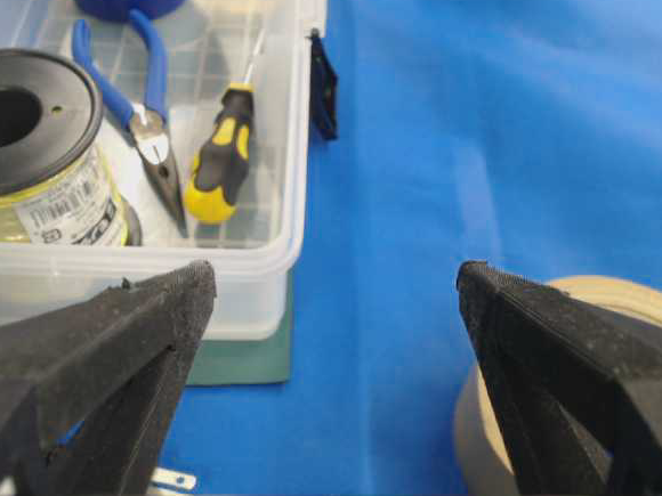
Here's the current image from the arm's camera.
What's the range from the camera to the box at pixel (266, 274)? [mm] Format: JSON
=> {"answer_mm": 281}
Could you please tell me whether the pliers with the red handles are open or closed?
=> The pliers in the photo actually have blue handles, not red ones, and their jaws look closed.
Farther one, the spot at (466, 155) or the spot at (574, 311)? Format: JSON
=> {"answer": "spot at (466, 155)"}
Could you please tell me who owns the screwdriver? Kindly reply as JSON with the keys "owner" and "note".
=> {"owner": null, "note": "The photo doesn't show who owns the screwdriver, so I can't tell."}
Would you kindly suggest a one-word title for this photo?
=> Tools
